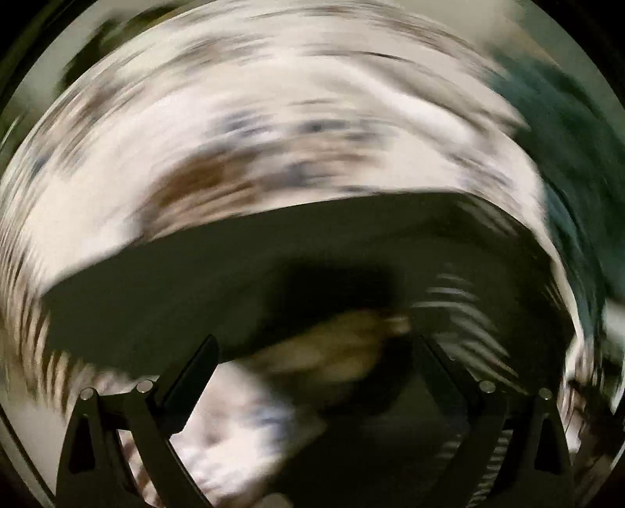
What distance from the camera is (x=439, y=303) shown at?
23.6 cm

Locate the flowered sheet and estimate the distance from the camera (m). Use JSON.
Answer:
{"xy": [274, 137], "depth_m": 0.264}

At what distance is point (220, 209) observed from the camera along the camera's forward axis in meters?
0.23

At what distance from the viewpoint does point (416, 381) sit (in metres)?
0.22

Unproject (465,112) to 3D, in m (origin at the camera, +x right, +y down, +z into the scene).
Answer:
(0.225, -0.225, 0.245)

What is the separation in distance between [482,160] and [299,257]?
15.48 inches

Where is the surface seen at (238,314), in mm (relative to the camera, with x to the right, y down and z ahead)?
(-66, 44, 200)

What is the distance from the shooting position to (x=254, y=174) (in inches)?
9.75

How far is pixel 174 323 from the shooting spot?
0.609 feet

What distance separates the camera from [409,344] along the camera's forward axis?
22.3 cm

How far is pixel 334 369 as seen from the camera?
20.8 centimetres

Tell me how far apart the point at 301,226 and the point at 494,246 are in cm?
27.5

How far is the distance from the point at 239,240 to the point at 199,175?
10.4 cm

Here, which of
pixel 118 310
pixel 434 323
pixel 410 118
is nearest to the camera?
pixel 118 310

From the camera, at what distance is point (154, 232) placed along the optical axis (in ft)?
0.70

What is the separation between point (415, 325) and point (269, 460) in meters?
0.21

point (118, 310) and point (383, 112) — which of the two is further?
point (383, 112)

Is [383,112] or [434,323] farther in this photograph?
[383,112]
